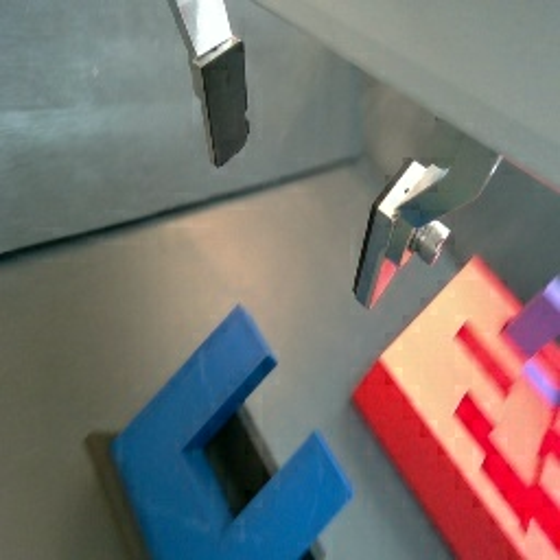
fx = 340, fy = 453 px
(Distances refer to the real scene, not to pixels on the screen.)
- What is the distance between the point at <320, 346> and the point at <55, 145>, measured point to point? Tell me briefly.
- Straight line: 272 mm.
- Checking: how far is the point at <432, 506> from my camera right now? Answer in a sentence.
- The point at <432, 506> sits about 277 mm away.
- Estimate how far from the lens the point at <180, 477> is. Tell me briefly.
- 186 mm or so.
- Depth estimate for the point at <445, 335>, please. Tell me briefly.
- About 329 mm.
- Which object lies further away from the lens, the point at <320, 346> or the point at <265, 99>? Answer in a sentence.
- The point at <265, 99> is the farther one.
- Find the distance between the point at <460, 418> and the camera. Tell me briefly.
- About 311 mm from the camera.
- What distance is the point at <55, 145> from the camera at? Answer in a sentence.
- That's 284 mm.
